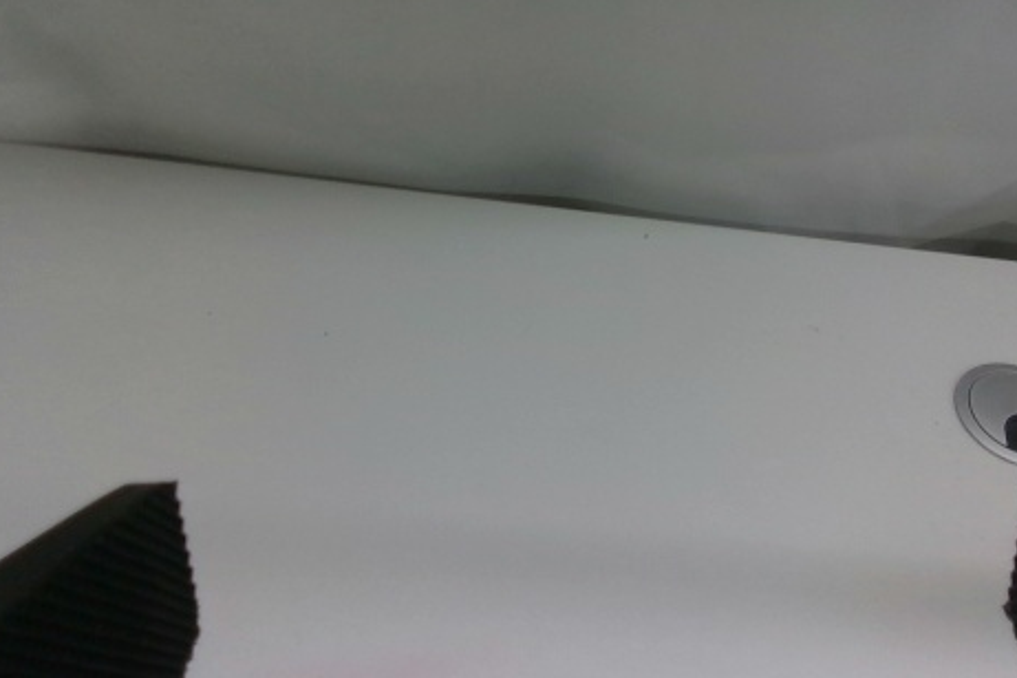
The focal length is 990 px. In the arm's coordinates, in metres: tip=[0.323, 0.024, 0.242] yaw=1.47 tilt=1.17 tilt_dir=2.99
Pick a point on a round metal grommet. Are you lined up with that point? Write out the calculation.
Round metal grommet: pixel (1015, 411)
Going straight down, the gripper lands: below the image
Error right in the image ≈ 0.215 m
Error up in the image ≈ 0.218 m
Image right, in the arm's axes = (cos(yaw), sin(yaw)) = (cos(1.47), sin(1.47)) = (0.101, 0.995)
Image up, in the arm's axes = (-sin(yaw), cos(yaw)) = (-0.995, 0.101)
Move = error right × image right + error up × image up = 0.215 × (0.101, 0.995) + 0.218 × (-0.995, 0.101) = (-0.195, 0.236) m
Target = tip + move = (0.323, 0.024) + (-0.195, 0.236) = (0.128, 0.260) m
Distance to move = √((-0.195)² + 0.236²) = 0.306 m
Lined up (within 0.02 m)? 0.306 ≥ 0.02, so no
